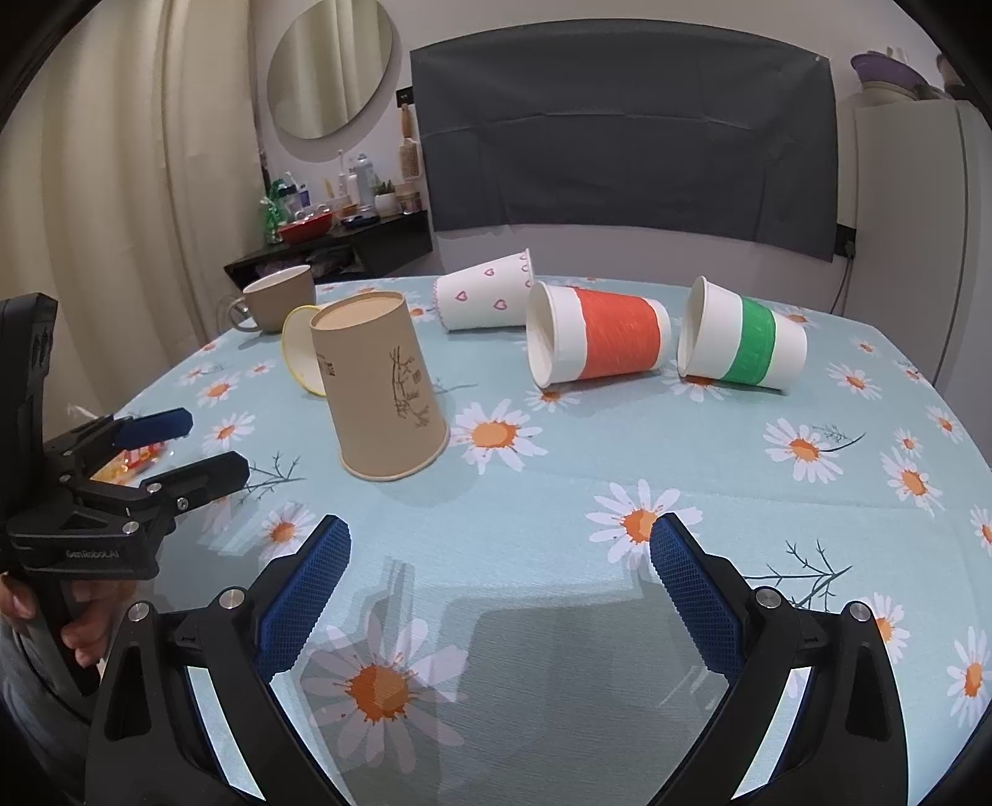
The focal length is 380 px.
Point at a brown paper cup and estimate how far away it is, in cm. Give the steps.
Location: (390, 426)
Edge pixels: (328, 403), (427, 370)
Span in pixels = √((427 − 328)² + (403 − 370)²) = 104 px
True span ≈ 5.5 cm
Distance from the camera = focal length × true span / span in pixels = 380 × 5.5 / 104 = 20.1 cm
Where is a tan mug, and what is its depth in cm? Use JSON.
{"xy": [270, 297], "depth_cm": 39.7}
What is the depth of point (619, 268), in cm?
92.0
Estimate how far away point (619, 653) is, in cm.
11.4
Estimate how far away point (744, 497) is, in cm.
16.3
